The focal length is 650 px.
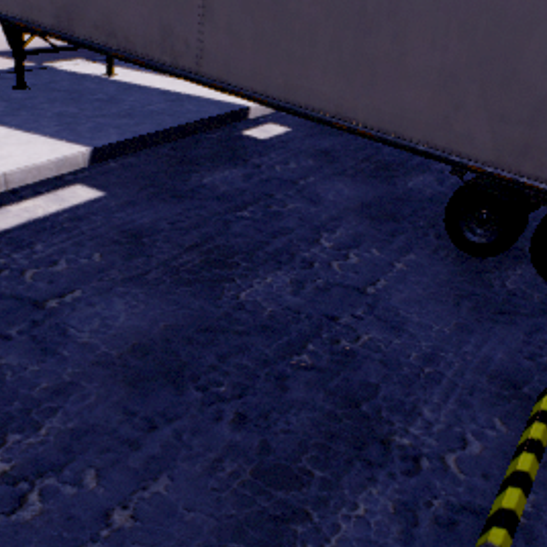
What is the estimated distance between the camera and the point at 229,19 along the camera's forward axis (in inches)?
383

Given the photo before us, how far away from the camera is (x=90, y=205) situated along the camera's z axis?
9419 mm

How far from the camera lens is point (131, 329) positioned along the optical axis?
6883mm

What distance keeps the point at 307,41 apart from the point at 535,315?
4882 mm

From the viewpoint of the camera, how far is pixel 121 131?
10.8m

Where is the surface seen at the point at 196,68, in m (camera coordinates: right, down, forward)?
(-1.11, -3.18, 10.38)

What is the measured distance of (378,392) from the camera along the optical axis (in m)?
6.21

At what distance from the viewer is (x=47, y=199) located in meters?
9.48

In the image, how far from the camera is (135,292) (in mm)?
7503

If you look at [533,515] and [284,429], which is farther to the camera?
[284,429]

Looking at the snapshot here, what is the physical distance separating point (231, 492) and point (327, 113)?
5.97 m

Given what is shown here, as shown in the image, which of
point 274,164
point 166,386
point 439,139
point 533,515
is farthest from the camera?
point 274,164

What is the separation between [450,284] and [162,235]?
12.4 feet

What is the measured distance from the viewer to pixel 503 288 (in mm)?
8239

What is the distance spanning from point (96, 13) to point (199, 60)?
6.81ft

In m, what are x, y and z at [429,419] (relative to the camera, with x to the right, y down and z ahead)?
(1.47, 1.35, 5.91)

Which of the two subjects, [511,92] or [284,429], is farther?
[511,92]

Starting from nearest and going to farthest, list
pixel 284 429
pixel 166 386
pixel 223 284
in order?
pixel 284 429, pixel 166 386, pixel 223 284

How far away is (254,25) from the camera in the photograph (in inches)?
375

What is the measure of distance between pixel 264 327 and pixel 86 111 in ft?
21.7

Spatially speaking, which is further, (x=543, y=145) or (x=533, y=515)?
(x=543, y=145)

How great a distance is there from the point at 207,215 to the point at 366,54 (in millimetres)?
3134

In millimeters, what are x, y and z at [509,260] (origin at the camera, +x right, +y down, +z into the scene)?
(3421, -199, 9009)
